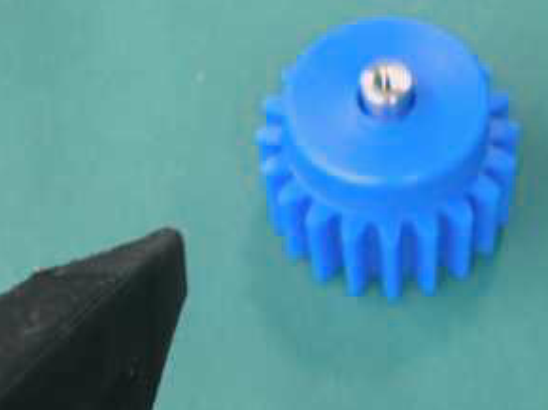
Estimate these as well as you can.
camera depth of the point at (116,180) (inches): 13
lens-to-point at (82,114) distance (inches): 14
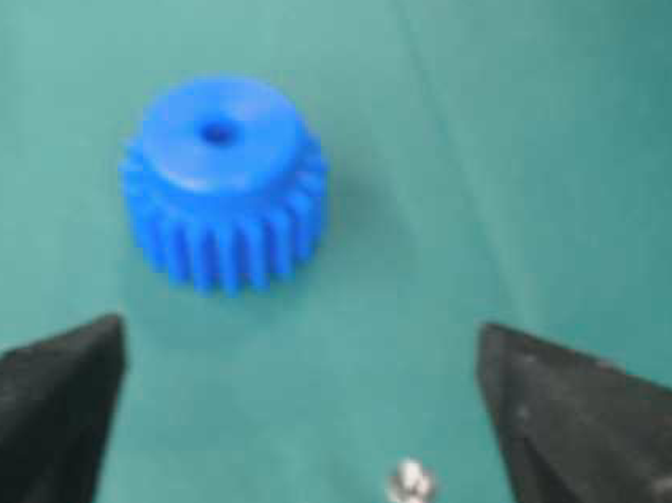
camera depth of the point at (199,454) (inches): 12
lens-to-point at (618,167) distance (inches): 15
